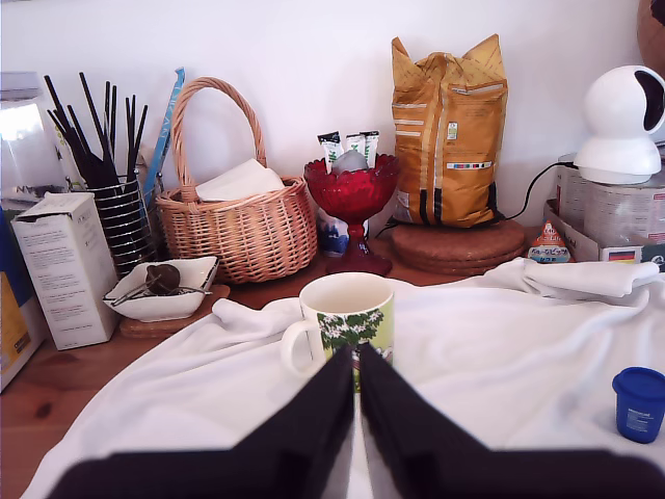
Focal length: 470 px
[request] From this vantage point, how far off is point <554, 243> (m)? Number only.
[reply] 0.617
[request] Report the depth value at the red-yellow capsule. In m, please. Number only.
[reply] not visible
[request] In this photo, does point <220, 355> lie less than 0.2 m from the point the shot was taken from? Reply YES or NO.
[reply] NO
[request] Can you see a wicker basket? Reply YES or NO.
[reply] YES
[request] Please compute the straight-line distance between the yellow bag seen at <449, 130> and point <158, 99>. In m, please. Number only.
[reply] 0.436
